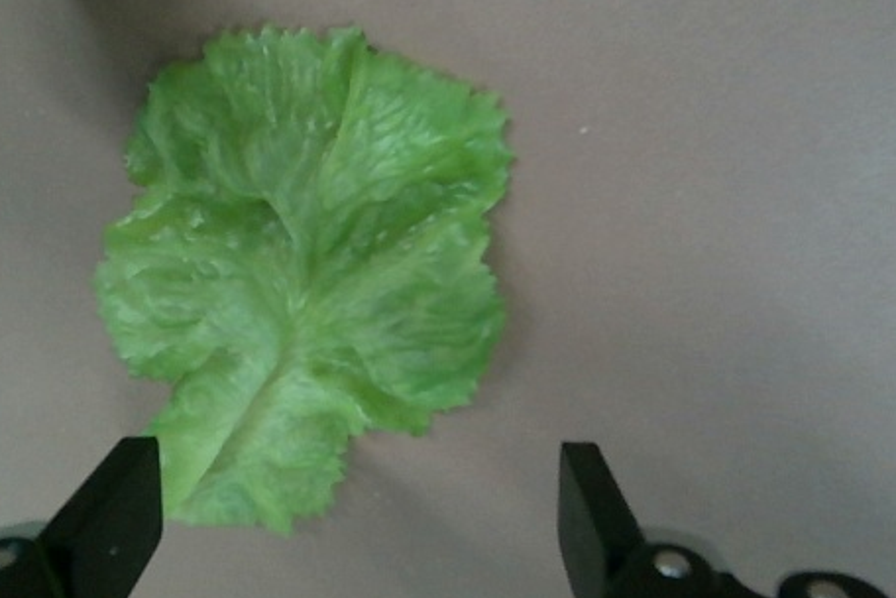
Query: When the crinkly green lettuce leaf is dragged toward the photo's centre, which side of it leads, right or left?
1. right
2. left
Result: 1. right
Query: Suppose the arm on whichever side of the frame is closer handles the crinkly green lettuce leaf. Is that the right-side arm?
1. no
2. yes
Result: 1. no
